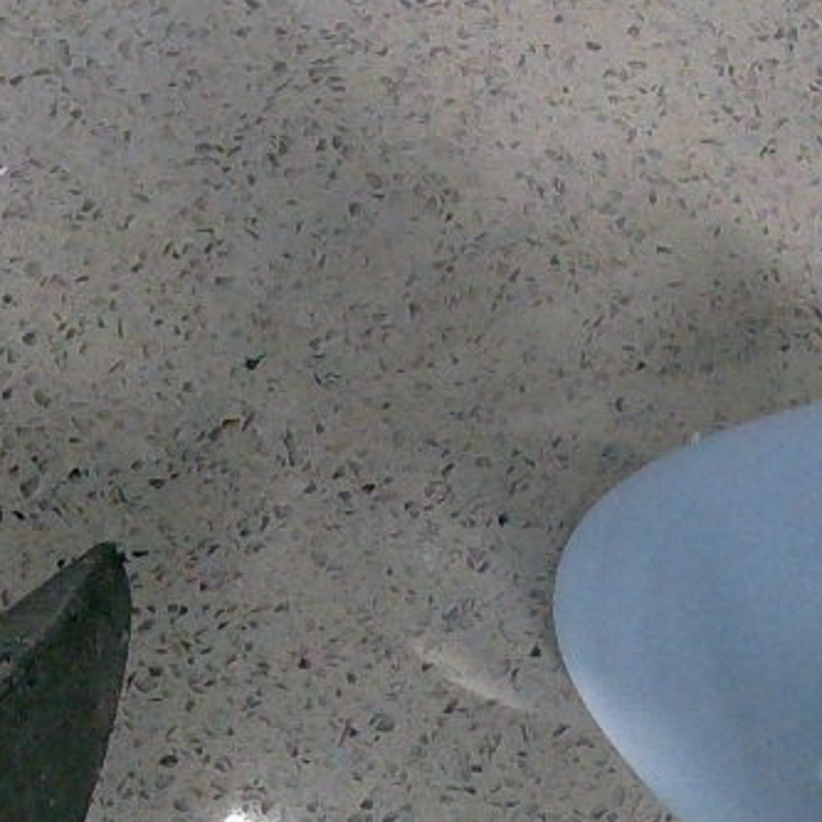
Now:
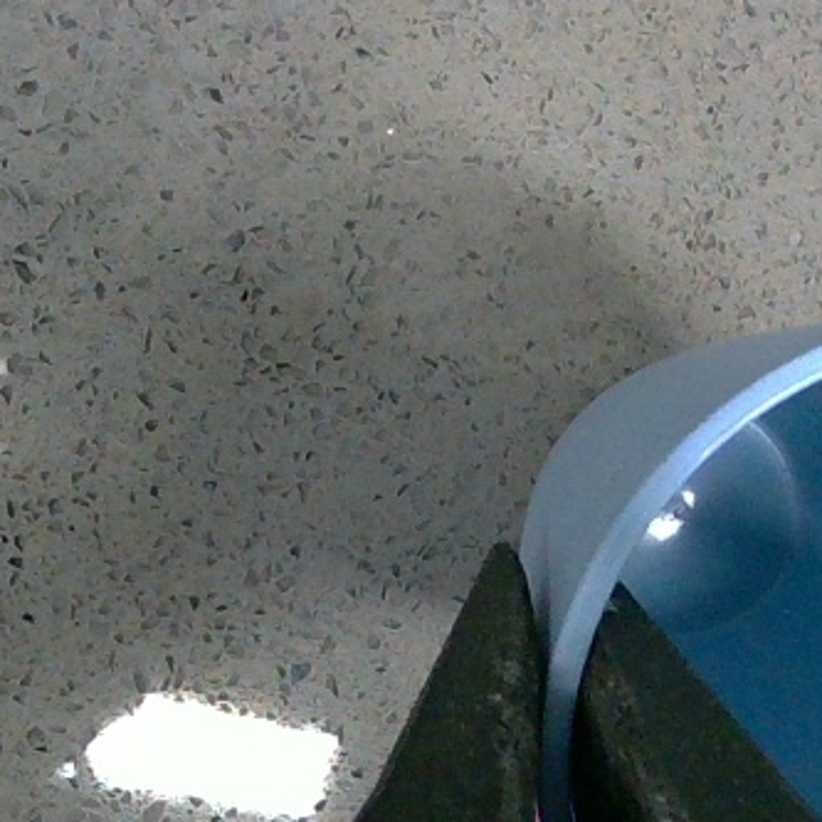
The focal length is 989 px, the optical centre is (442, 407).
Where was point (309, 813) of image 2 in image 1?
out of view
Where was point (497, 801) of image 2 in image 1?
on the gripper
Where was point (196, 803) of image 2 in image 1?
out of view
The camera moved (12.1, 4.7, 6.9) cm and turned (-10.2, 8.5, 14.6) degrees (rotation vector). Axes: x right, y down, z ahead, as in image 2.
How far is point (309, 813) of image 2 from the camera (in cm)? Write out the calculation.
In image 1: out of view, so can't triangulate
Depth by eye ~ 17.2 cm
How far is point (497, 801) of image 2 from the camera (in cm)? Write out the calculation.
In image 1: it moves with the camera, so can't triangulate
Depth by eye ~ 6.7 cm
